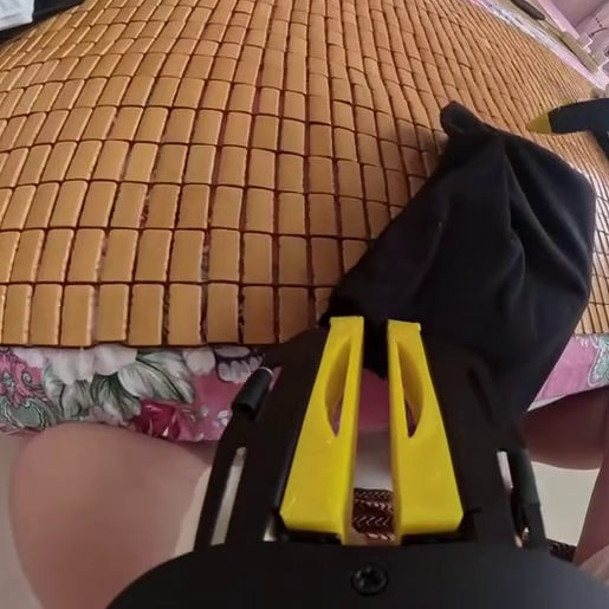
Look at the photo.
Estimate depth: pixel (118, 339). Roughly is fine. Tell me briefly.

191mm from the camera.

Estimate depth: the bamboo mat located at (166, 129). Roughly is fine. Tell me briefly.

244mm from the camera.

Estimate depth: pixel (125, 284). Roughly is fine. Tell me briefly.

203mm from the camera.

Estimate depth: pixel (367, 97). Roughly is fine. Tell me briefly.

305mm from the camera.

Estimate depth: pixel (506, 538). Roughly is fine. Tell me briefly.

46mm from the camera.

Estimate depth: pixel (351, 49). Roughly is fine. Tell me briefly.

337mm from the camera.

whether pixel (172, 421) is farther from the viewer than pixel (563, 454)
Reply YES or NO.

NO

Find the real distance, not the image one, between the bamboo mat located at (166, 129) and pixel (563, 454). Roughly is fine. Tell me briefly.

Looks like 657mm.

